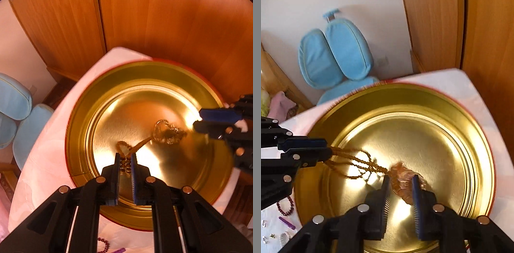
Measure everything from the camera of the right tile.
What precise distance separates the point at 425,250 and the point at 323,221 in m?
0.172

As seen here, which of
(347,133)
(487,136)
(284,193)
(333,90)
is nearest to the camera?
(284,193)

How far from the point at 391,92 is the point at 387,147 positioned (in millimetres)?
92

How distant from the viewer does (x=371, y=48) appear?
1.048 meters

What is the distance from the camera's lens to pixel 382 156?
0.814ft

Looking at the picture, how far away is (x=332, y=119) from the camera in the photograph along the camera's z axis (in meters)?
0.241

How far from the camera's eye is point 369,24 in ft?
2.856

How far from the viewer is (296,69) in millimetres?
1034

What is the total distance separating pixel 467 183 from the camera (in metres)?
0.185

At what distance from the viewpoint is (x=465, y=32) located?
1.009 ft

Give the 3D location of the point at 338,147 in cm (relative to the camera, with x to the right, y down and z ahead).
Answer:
(-9.3, 3.7, 27.1)

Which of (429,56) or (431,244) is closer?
(431,244)

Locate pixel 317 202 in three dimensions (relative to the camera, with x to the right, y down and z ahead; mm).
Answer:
(-121, 122, 205)

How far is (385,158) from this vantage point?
0.804 ft

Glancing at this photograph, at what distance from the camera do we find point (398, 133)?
261mm

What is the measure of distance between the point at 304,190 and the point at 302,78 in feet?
4.110

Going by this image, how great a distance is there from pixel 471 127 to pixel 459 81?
6.55 inches

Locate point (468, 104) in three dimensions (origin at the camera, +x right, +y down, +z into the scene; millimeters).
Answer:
(159, -48, 263)

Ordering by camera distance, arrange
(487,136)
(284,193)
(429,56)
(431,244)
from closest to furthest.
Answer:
1. (284,193)
2. (431,244)
3. (487,136)
4. (429,56)

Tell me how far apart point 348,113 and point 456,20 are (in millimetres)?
356

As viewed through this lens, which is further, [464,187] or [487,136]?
[487,136]

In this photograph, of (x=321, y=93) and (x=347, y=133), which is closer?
(x=347, y=133)

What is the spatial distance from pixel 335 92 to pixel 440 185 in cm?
85.4
